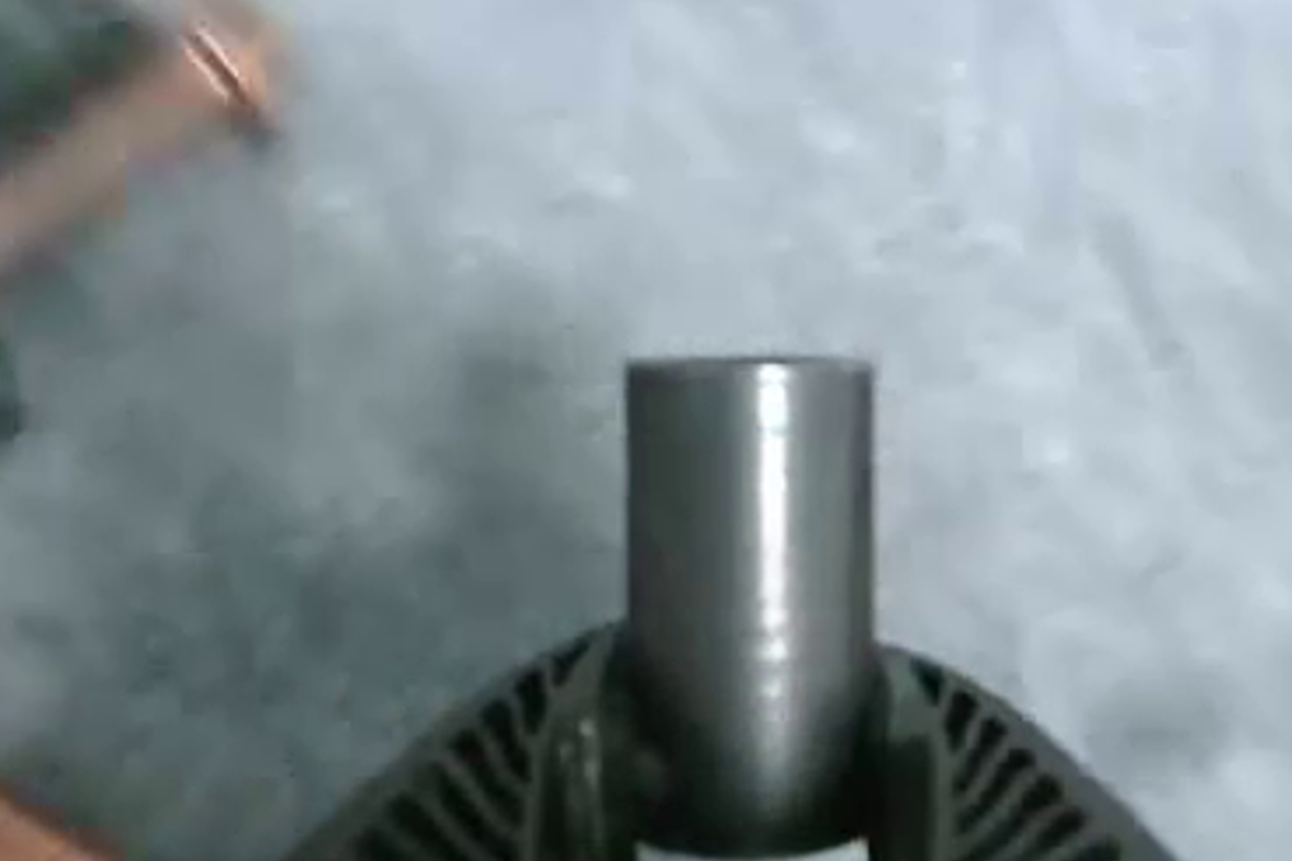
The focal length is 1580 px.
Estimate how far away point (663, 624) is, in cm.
11.4
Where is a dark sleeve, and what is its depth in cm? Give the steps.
Position in the image: (747, 579)
Edge pixels: (749, 358), (749, 859)
Size in the image = 859 - 358 = 501 px
True size: about 3.6 cm
Distance from the camera = focal length * true size / size in the image = 1580 * 3.6 / 501 = 11.4 cm
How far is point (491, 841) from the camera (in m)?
0.099
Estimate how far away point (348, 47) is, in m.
0.201
